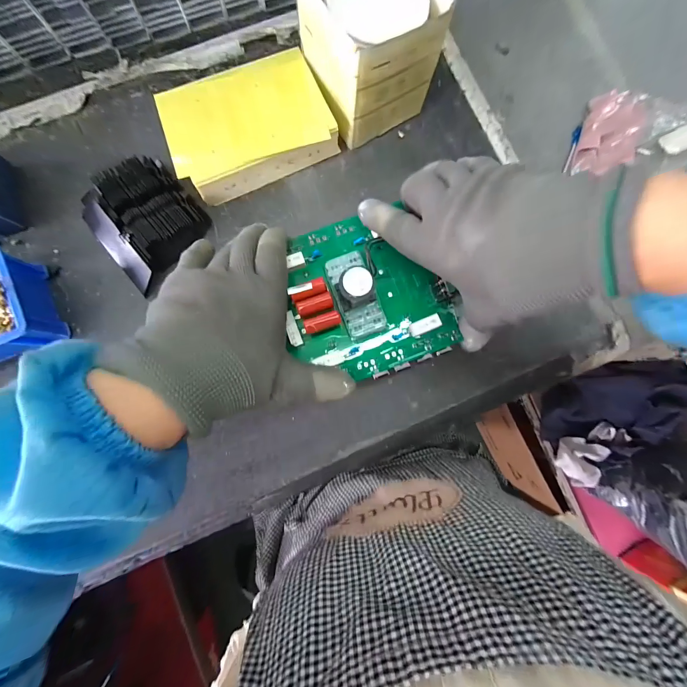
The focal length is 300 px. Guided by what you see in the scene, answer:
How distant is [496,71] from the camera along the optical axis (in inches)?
15.69

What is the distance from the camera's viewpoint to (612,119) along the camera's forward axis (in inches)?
14.25

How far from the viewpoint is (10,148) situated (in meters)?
0.350

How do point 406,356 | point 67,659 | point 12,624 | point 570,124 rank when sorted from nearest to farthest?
point 12,624
point 406,356
point 570,124
point 67,659

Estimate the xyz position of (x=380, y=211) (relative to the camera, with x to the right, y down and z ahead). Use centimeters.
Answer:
(2.7, -9.6, 22.1)

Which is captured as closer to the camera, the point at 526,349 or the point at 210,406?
the point at 210,406

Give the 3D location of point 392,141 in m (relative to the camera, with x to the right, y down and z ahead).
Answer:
(0.061, -0.248, 0.371)

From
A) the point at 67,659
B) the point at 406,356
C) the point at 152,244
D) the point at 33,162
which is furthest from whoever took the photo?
the point at 67,659

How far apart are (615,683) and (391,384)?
23.6 centimetres

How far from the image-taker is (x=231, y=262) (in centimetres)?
21.7

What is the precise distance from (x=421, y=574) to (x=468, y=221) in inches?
8.14

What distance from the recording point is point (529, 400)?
77.6cm

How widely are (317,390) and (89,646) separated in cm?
100.3

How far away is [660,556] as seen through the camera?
699 millimetres

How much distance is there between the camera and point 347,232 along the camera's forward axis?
24.8 centimetres

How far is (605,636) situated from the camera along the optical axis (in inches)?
5.40

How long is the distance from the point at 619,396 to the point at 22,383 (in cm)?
98.1

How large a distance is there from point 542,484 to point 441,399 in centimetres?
81.5

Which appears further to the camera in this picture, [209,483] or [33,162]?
[33,162]

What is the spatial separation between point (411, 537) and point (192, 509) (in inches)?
9.09

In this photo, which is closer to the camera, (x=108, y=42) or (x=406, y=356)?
(x=406, y=356)

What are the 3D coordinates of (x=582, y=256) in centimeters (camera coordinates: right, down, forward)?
(10.9, -3.9, 13.7)

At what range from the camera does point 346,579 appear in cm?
19.2
